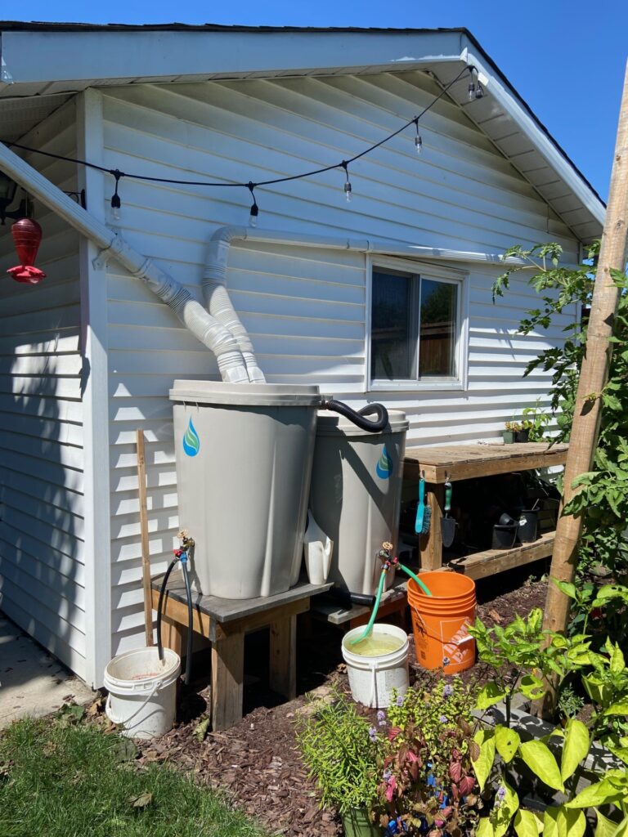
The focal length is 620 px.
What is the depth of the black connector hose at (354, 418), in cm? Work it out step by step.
Edge pixels: (320, 410), (388, 417)
Actual size: about 38.3 cm
Size in pixels = sqrt((388 - 320)^2 + (417 - 410)^2) = 68 px
Depth = focal length * actual size / size in pixels = 620 * 38.3 / 68 = 349.2 cm
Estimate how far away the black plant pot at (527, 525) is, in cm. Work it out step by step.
Edge pixels: (529, 510), (527, 543)
Actual size: about 27.3 cm
Size in pixels = sqrt((529 - 527)^2 + (543 - 510)^2) = 33 px
Depth = focal length * actual size / size in pixels = 620 * 27.3 / 33 = 512.9 cm
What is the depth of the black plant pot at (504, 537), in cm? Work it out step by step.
Edge pixels: (491, 537), (517, 537)
Actual size: about 19.6 cm
Size in pixels = 517 - 491 = 26 px
Depth = focal length * actual size / size in pixels = 620 * 19.6 / 26 = 467.4 cm
